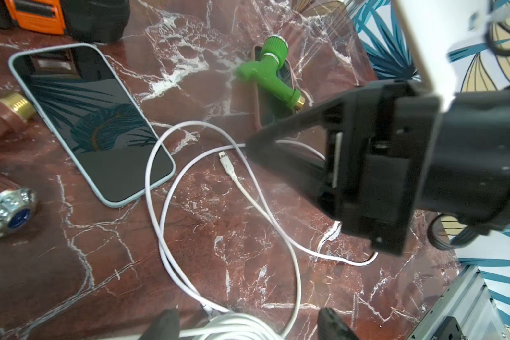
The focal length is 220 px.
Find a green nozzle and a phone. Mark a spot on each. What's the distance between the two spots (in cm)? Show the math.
Green nozzle: at (259, 70), depth ≈ 30.8 cm
Phone: at (73, 87), depth ≈ 20.2 cm
Offset across the image ≈ 19.2 cm
Depth offset = 30.8 − 20.2 = 10.6 cm
Distance = √(offset across the image² + depth offset²) = √(19.2² + 10.6²) = 21.9 cm
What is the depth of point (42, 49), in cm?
19.6
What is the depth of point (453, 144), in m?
0.094
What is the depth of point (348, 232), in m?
0.115
